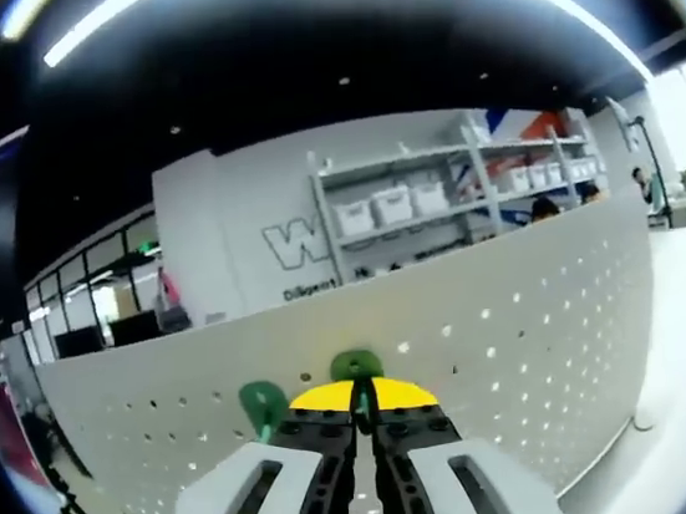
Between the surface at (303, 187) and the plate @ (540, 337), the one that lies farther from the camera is the surface at (303, 187).
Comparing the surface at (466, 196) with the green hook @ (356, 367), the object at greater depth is the surface at (466, 196).
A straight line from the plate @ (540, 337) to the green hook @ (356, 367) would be 0.12 metres long.
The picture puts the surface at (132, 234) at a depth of 2.75 metres.
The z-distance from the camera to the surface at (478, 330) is 0.13 metres.
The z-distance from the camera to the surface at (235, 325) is 0.12 metres.
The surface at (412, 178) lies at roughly 2.69 metres from the camera.
